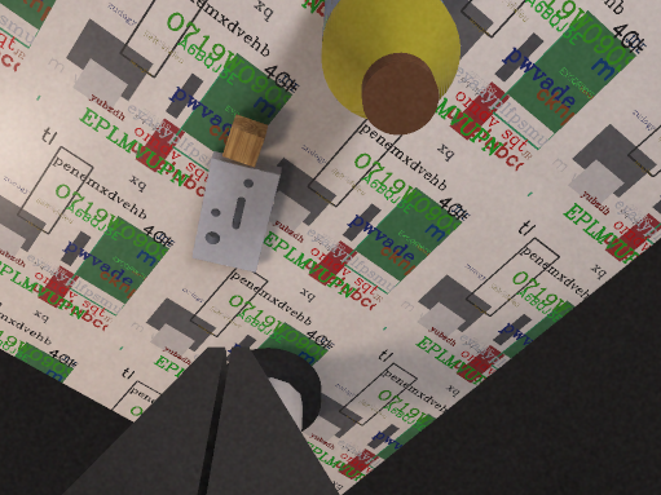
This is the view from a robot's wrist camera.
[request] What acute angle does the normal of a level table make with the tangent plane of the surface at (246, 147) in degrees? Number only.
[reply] 90
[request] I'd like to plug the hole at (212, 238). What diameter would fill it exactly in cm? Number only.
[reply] 1.1
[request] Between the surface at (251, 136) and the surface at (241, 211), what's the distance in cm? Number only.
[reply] 7.3
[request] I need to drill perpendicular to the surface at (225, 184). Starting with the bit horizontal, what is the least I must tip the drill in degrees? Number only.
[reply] 90
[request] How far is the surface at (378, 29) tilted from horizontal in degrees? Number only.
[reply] 64
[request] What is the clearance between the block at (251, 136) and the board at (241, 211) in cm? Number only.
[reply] 0.6
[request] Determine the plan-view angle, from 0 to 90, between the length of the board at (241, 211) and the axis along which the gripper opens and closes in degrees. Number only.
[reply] 76
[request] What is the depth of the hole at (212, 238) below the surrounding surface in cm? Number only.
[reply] 1.0
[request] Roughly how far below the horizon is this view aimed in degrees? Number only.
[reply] 59
